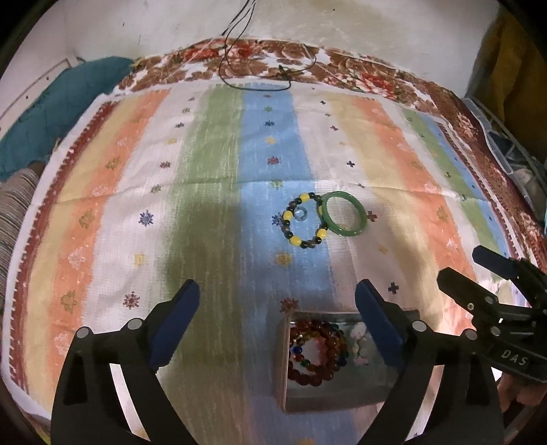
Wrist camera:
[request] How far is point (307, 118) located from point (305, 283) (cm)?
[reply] Roughly 36.0 centimeters
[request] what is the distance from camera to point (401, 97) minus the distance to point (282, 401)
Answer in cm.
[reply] Roughly 48.2 centimeters
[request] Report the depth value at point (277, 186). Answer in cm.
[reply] Roughly 31.5 centimeters
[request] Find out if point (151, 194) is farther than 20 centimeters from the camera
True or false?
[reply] True
